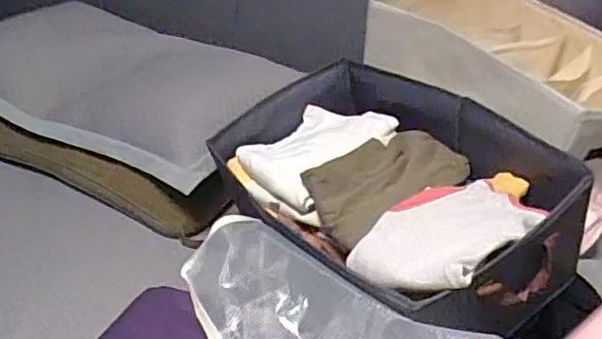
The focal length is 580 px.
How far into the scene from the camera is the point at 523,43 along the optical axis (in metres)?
1.010

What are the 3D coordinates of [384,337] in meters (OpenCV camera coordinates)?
(0.090, 0.181, 0.623)

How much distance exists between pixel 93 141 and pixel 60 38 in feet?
1.035

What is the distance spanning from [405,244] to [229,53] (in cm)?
73.1

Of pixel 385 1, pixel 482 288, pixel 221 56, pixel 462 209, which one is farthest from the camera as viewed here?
pixel 221 56

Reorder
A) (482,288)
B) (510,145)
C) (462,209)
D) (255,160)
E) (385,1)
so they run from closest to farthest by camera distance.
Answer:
1. (482,288)
2. (462,209)
3. (510,145)
4. (255,160)
5. (385,1)

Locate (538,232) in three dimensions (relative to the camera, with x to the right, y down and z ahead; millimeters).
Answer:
(264, 70, 642)

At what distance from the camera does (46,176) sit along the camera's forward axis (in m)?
1.182

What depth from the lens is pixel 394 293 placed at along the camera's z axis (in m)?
0.627

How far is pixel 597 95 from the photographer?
931 mm

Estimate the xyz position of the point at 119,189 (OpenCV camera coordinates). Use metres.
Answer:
(-0.335, 0.038, 1.065)

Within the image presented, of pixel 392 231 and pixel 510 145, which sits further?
pixel 510 145

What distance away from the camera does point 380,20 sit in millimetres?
1079

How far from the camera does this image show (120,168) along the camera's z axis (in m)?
1.044

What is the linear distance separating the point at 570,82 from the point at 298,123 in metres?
0.460

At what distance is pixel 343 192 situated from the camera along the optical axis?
2.639 feet

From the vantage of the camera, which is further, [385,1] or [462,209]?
[385,1]

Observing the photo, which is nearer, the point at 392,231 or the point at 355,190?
the point at 392,231

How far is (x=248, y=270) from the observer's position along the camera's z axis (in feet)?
2.350

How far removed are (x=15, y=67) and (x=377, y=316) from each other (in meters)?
1.048

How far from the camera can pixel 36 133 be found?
1.132m

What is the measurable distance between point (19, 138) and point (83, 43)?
249 mm

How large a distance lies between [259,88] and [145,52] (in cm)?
26.4
